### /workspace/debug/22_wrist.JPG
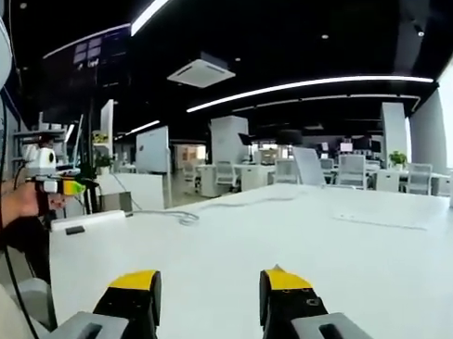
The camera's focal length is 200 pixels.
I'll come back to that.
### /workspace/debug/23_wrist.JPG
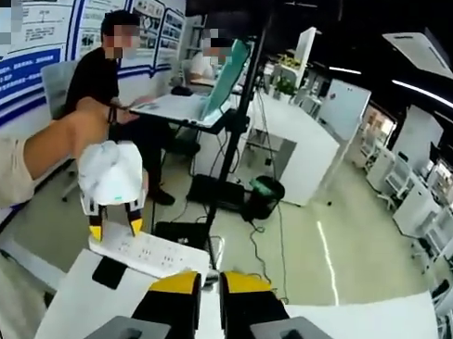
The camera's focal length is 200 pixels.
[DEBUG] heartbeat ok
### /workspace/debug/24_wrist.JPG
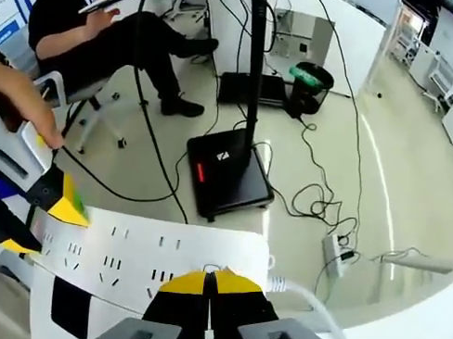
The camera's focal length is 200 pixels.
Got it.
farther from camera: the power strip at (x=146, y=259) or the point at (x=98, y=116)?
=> The point at (x=98, y=116)
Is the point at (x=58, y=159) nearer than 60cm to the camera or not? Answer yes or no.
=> No
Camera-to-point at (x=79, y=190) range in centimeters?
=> Roughly 97.9cm
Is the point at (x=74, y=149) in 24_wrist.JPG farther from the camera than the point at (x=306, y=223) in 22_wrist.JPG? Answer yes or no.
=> Yes
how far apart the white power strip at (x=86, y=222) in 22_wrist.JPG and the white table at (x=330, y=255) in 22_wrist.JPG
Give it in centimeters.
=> Roughly 55.4cm
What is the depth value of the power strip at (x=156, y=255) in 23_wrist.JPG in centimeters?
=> Roughly 30.2cm
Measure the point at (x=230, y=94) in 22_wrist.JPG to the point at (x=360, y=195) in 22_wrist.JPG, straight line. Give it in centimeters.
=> Roughly 434.1cm
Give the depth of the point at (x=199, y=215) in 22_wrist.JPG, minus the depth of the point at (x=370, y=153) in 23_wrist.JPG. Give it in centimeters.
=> -284.1cm
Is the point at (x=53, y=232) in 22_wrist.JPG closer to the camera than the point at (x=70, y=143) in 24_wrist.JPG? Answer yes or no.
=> Yes
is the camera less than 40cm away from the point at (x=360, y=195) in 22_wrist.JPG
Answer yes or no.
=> No
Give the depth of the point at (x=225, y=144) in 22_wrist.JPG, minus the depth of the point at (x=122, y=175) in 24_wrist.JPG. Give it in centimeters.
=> 422.0cm
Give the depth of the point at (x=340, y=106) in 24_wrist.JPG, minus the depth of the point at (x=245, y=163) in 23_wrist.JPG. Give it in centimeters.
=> -97.9cm
